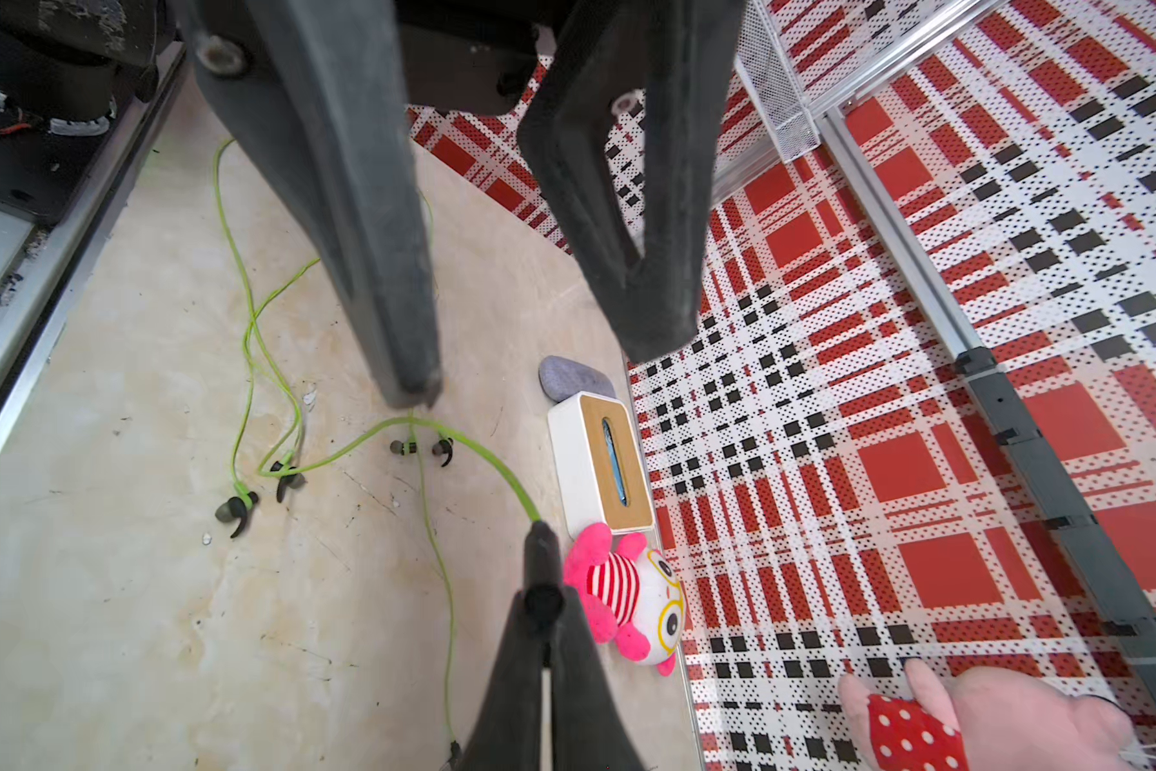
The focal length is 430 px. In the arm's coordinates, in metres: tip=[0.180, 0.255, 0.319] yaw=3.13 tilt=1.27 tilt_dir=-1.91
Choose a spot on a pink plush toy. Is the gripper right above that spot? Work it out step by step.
Pink plush toy: pixel (629, 587)
Where the gripper would land: (174, 698)
Error right in the picture: about 0.375 m
Error up in the picture: about 0.115 m
Picture right, in the arm's axes = (cos(yaw), sin(yaw)) = (cos(3.13), sin(3.13)) = (-1.000, 0.012)
Picture up, in the arm's axes = (-sin(yaw), cos(yaw)) = (-0.012, -1.000)
Move = error right * picture right + error up * picture up = 0.375 * (-1.000, 0.012) + 0.115 * (-0.012, -1.000) = (-0.376, -0.111) m
Target = tip + move = (0.180, 0.255) + (-0.376, -0.111) = (-0.196, 0.144) m
Distance to move = sqrt((-0.376)^2 + (-0.111)^2) = 0.392 m
Lined up (within 0.02 m)? 0.392 >= 0.02, so no
